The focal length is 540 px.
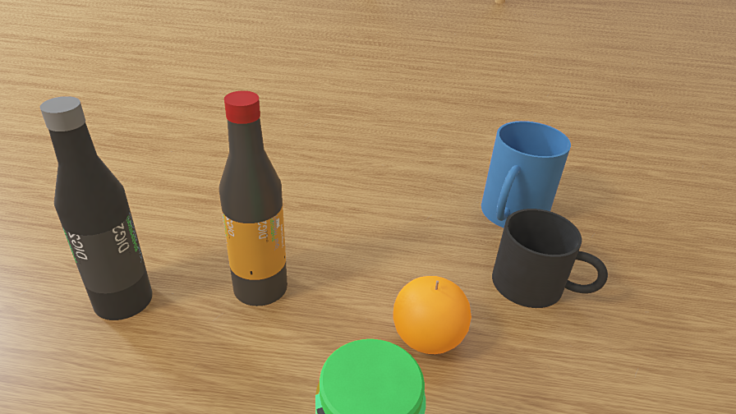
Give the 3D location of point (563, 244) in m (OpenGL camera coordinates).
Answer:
(0.224, -0.043, -0.620)

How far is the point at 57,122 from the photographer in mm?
440

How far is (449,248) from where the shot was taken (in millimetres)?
678

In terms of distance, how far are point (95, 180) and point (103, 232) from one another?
0.051 metres

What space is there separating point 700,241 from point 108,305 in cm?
72.1

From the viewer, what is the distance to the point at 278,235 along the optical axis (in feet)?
1.790

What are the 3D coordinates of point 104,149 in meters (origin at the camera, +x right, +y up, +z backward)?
(-0.399, 0.086, -0.820)

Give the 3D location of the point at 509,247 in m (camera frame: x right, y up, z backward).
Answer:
(0.153, -0.044, -0.583)

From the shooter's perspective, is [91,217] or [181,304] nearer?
[91,217]

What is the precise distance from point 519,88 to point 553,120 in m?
0.134

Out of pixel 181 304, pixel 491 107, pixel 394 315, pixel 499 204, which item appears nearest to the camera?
pixel 394 315

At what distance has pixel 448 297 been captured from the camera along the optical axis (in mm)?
515

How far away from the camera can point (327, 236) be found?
68.4 cm

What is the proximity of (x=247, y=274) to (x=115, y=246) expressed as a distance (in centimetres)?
12.8

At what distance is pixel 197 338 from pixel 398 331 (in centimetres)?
20.4

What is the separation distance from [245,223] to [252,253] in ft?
0.128

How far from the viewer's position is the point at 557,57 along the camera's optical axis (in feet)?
3.995

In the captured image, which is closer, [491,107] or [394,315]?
[394,315]

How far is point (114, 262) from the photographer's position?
0.520 m

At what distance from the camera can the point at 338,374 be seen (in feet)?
1.140

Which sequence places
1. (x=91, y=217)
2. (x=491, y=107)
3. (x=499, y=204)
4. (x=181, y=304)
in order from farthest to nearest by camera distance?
(x=491, y=107)
(x=499, y=204)
(x=181, y=304)
(x=91, y=217)

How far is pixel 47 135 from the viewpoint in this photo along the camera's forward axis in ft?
2.776
